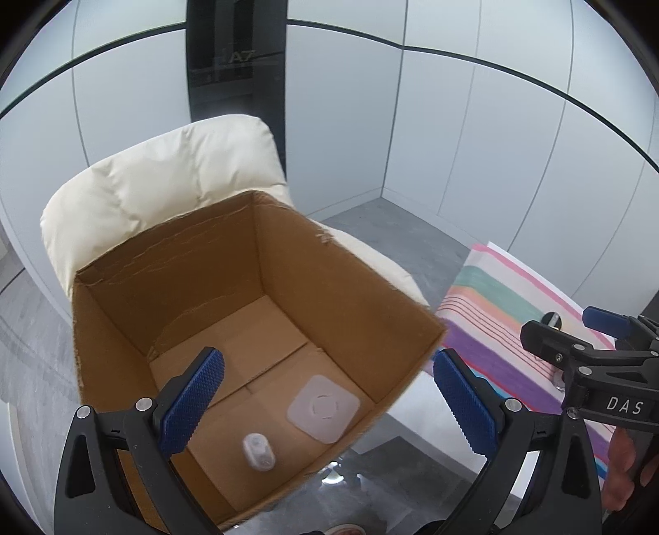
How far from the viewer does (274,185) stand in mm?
482

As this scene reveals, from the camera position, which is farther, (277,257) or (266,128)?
(266,128)

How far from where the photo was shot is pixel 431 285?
3.584 ft

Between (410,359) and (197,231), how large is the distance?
0.980 ft

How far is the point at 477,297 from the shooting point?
1.430ft

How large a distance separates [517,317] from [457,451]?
30.6 centimetres

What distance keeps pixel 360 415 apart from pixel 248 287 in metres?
0.280

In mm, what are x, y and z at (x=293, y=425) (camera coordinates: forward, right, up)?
(305, -48, -204)

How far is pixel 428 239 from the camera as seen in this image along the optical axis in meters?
1.330

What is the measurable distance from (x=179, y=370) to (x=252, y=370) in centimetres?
12.6

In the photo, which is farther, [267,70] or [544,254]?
[544,254]

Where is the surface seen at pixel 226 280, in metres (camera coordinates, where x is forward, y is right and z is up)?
(0.384, -0.162, -0.003)

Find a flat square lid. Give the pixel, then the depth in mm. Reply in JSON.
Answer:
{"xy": [323, 407], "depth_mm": 306}

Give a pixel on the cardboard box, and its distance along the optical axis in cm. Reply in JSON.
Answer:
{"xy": [231, 329], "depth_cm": 40.5}

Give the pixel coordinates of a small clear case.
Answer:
[258,452]

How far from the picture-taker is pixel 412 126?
118.5 centimetres

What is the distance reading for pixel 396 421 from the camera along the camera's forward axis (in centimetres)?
28.7

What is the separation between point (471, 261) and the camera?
53.0 centimetres

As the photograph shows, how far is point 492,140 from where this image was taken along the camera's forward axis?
88.6cm

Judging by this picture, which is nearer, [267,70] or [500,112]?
[267,70]
